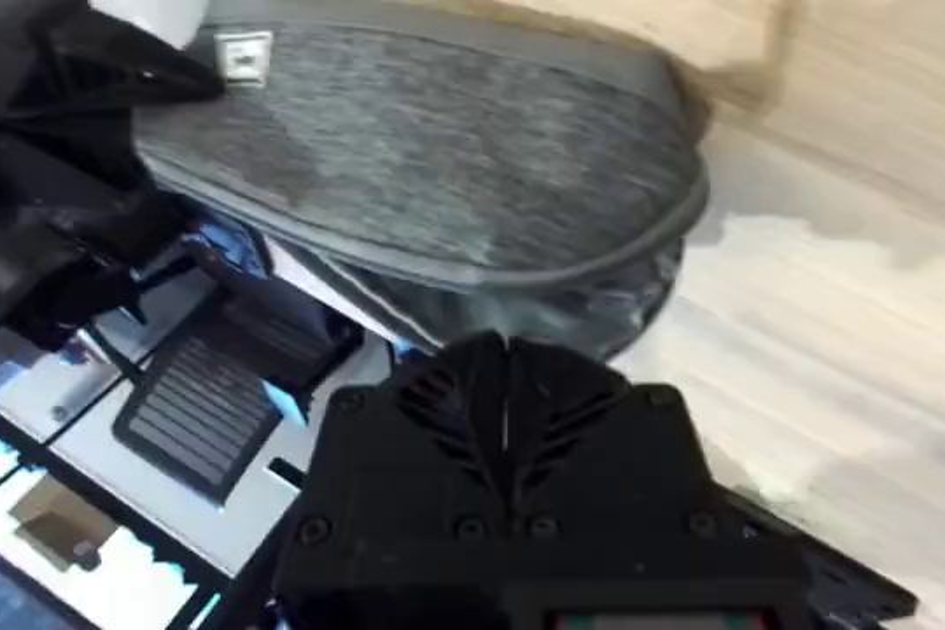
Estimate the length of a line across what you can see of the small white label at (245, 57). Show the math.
Physical size ≈ 2.0 cm
Edge pixels: (245, 34), (245, 84)
Apparent size = 84 - 34 = 50 px
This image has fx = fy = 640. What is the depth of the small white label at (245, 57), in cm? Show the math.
Distance from the camera = focal length × physical size / apparent size = 640 × 2.0 / 50 = 25.6 cm
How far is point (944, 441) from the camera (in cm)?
26.8
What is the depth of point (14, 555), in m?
2.216
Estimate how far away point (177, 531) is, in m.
2.291
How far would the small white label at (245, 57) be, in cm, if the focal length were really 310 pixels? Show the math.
Distance from the camera = focal length × physical size / apparent size = 310 × 2.0 / 50 = 12.4 cm
